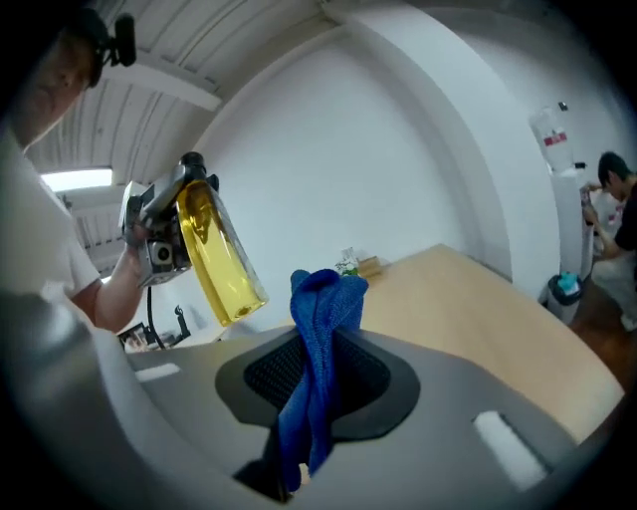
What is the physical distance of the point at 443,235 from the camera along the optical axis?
0.77 metres

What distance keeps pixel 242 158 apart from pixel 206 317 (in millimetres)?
1945

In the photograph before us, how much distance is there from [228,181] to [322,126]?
0.92 metres

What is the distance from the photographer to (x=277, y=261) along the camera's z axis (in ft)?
3.83

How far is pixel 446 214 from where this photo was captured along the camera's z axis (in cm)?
73.6

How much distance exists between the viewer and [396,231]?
2.819 ft

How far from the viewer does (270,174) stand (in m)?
1.02

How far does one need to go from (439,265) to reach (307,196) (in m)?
0.86

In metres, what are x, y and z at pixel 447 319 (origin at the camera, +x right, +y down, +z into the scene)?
(0.339, 0.185, 0.305)

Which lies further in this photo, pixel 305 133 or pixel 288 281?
pixel 288 281

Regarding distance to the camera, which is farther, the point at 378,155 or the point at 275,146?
the point at 275,146

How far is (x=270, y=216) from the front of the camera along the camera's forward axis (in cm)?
109.8

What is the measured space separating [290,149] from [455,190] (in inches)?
43.74

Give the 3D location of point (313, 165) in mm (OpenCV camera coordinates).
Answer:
(-44, -556, 922)

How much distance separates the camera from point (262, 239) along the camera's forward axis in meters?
1.17

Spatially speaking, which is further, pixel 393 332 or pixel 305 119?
pixel 305 119

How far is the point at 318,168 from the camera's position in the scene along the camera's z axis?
36.10 inches
